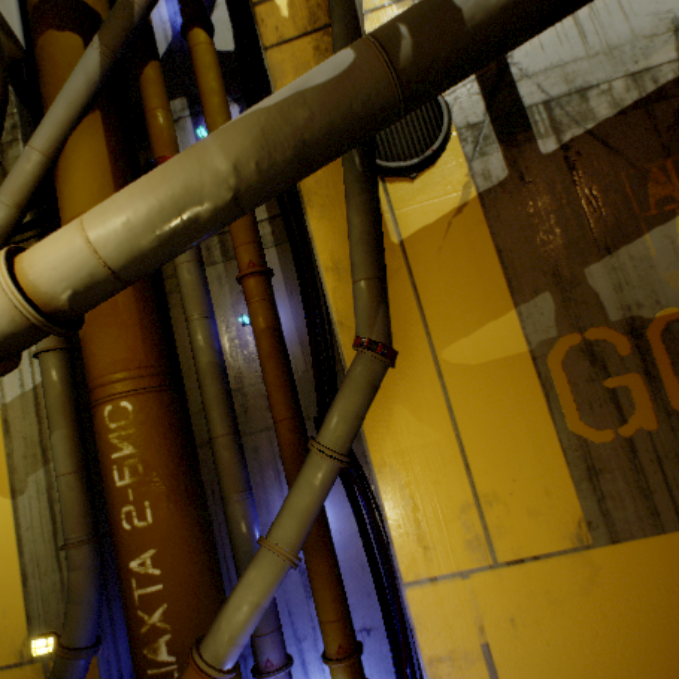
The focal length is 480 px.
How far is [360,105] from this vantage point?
9.03ft

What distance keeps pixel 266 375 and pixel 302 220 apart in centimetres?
146

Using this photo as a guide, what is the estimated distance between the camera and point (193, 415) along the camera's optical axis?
4226mm

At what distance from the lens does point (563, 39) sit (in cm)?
389

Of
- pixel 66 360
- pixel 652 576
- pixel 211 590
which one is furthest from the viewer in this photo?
pixel 66 360

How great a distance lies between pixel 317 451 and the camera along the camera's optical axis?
125 inches

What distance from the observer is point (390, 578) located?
12.3 feet

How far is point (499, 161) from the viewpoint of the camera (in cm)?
379

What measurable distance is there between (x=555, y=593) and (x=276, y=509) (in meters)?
2.15

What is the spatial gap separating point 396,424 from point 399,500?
0.55 m

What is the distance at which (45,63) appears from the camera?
4196 mm

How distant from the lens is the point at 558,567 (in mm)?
3273

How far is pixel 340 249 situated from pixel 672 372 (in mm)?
2508

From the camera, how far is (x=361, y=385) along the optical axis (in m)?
3.23

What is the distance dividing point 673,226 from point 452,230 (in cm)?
153

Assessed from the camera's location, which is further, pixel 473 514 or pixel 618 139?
pixel 618 139

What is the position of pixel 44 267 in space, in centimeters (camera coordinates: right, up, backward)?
(-175, 42, -275)

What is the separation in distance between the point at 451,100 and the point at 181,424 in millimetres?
3389

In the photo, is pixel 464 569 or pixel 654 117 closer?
pixel 464 569

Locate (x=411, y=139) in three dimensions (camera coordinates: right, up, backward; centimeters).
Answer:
(56, 158, -385)

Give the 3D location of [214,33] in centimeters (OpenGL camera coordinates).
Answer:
(-121, 292, -459)

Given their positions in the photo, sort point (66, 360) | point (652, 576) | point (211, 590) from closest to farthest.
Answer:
point (652, 576)
point (211, 590)
point (66, 360)

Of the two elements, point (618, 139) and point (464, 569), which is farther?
point (618, 139)
